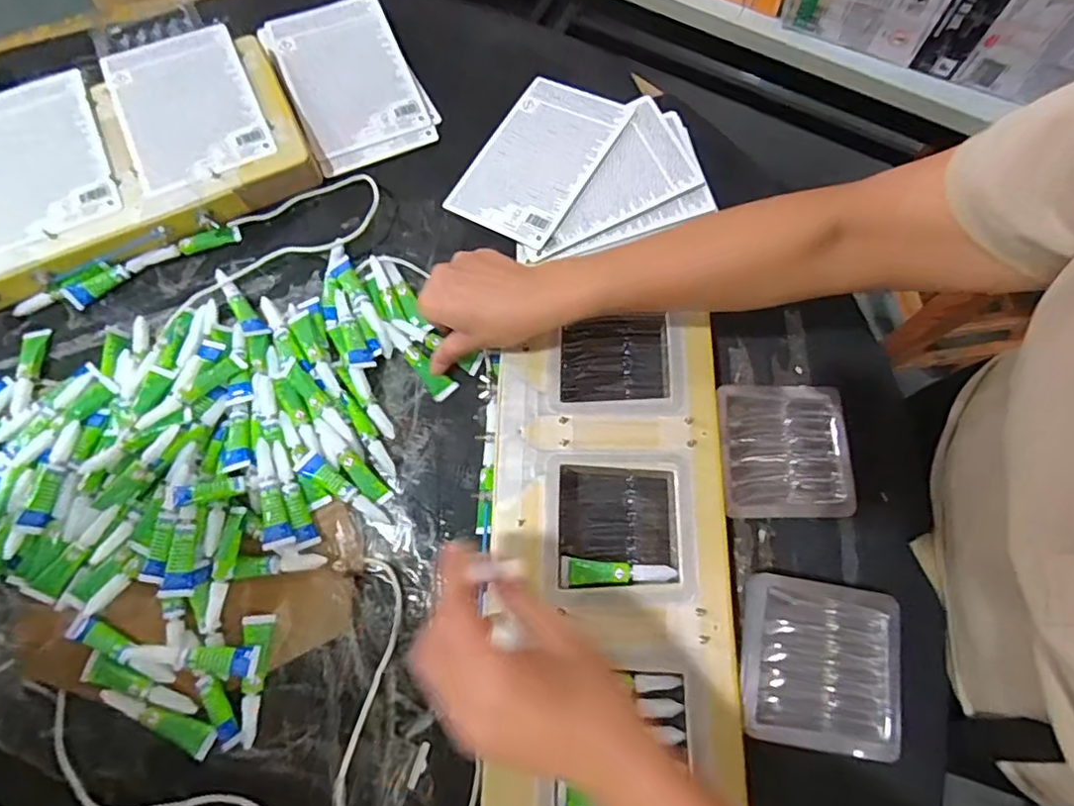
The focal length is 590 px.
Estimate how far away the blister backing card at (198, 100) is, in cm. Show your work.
Edge pixels: (160, 39), (210, 181)
Real size ≈ 13.8 cm
Size in the image = √((210 − 160)² + (181 − 39)²) = 151 px
Distance from the camera = focal length × real size / size in the image = 590 × 13.8 / 151 = 53.9 cm
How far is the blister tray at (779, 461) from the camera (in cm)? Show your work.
Edge pixels: (721, 452), (849, 453)
Real size ≈ 10.3 cm
Size in the image = √((849 − 721)² + (453 − 452)²) = 128 px
Distance from the camera = focal length × real size / size in the image = 590 × 10.3 / 128 = 47.5 cm
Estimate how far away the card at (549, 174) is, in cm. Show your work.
Edge pixels: (586, 92), (490, 231)
Real size ≈ 15.9 cm
Size in the image = √((586 − 490)² + (231 − 92)²) = 169 px
Distance from the camera = focal length × real size / size in the image = 590 × 15.9 / 169 = 55.5 cm
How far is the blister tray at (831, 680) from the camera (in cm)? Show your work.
Edge pixels: (820, 581), (820, 753)
Real size ≈ 12.0 cm
Size in the image = 753 − 581 = 172 px
Distance from the camera = focal length × real size / size in the image = 590 × 12.0 / 172 = 41.2 cm
